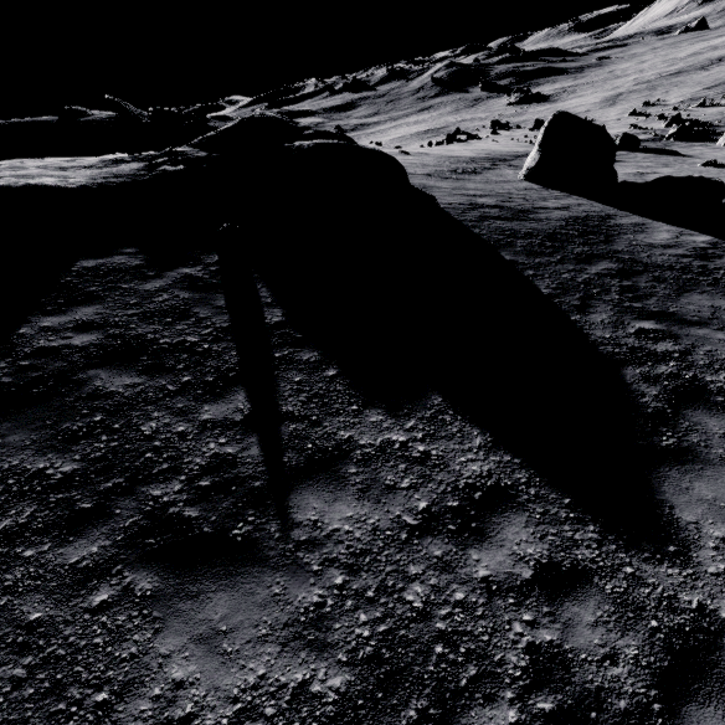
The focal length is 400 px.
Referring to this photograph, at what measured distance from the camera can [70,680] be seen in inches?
135

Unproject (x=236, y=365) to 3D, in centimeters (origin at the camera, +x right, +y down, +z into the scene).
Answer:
(-214, 7, 672)

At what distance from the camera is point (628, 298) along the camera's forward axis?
8.75 meters

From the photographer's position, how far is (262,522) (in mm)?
4628

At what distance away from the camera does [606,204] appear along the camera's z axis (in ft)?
47.0

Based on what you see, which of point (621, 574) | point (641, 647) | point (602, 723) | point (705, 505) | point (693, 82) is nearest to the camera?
point (602, 723)

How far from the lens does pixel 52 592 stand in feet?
12.9

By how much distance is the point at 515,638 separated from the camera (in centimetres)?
375

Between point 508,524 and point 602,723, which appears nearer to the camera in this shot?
point 602,723

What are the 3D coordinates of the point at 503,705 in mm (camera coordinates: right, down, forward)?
(1216, 2974, 3361)

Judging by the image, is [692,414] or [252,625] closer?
[252,625]

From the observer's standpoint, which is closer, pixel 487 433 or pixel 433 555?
pixel 433 555

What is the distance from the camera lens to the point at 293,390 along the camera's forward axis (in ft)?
20.7

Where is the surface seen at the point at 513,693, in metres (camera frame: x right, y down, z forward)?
(1.33, 2.92, 3.43)

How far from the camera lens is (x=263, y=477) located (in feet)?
16.7

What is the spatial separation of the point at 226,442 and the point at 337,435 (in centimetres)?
155

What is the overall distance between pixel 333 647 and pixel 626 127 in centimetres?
5715

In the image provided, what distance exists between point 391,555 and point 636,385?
5035 mm

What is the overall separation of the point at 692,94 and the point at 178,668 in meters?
79.8

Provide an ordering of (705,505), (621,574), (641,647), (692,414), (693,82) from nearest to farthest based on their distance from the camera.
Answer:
(641,647) < (621,574) < (705,505) < (692,414) < (693,82)

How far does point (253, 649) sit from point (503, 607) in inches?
97.5

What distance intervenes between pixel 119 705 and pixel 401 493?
3325mm

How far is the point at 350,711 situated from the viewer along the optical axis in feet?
10.8
